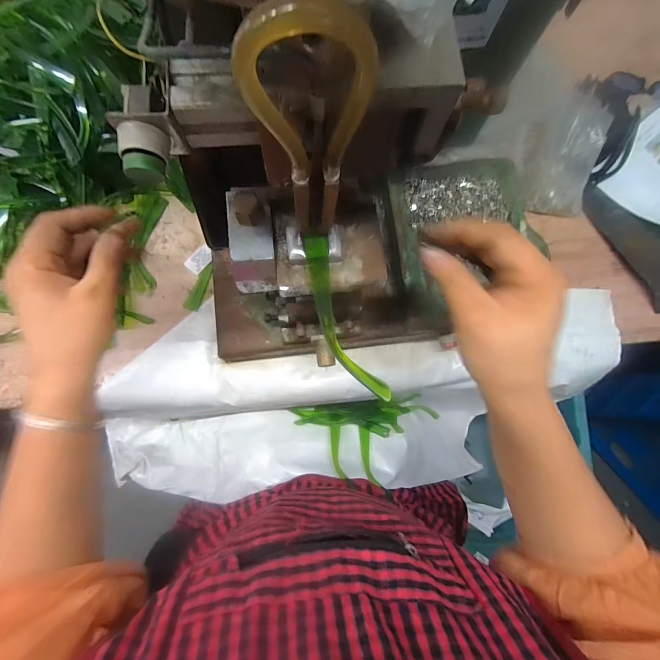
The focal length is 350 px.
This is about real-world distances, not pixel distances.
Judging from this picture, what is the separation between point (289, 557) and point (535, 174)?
1.664 ft

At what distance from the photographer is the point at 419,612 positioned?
0.22m

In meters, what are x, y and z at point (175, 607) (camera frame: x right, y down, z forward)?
(-0.101, 0.182, 0.229)

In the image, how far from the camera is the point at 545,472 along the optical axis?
249 millimetres

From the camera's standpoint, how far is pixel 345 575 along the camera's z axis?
0.778 feet

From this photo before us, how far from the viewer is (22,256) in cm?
23.5

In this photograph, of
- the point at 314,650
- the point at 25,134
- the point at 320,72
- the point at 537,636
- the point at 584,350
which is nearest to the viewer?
the point at 320,72

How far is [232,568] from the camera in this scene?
252 millimetres

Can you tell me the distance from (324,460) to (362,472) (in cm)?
5.3

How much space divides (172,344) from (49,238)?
17.3 cm

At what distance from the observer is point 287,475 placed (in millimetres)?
426

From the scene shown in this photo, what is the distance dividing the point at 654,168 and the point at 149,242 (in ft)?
2.27

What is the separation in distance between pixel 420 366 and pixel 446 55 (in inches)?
12.14

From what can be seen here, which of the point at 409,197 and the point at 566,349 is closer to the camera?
the point at 409,197

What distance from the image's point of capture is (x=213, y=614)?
0.718ft

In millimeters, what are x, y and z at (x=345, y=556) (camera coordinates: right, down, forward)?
(11, 163, 251)

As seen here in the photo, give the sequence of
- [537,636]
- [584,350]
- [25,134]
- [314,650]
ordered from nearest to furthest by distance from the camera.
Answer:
[314,650]
[537,636]
[25,134]
[584,350]

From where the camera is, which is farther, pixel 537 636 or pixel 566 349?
pixel 566 349

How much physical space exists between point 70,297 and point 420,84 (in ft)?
0.83

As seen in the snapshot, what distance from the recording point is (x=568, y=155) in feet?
1.42

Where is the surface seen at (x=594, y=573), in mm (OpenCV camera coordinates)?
(188, 172, 247)

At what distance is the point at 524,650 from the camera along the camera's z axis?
0.21 metres

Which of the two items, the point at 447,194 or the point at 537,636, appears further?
the point at 447,194
